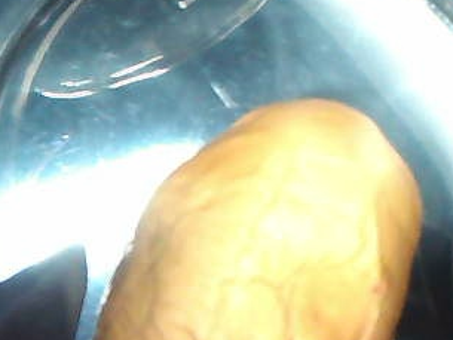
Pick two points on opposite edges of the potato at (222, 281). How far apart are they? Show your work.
True span ≈ 4.2 cm
Edge pixels: (127, 258), (395, 324)
Span in the image = √((395 - 127)² + (324 - 258)²) = 276 px
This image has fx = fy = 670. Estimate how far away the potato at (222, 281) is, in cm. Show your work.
Distance = focal length × true span / span in the image = 670 × 4.2 / 276 = 10.2 cm
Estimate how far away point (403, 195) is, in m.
0.109
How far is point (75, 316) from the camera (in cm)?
11.7
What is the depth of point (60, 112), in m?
0.174
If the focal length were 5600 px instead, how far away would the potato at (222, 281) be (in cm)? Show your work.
Distance = focal length × true span / span in the image = 5600 × 4.2 / 276 = 85.2 cm
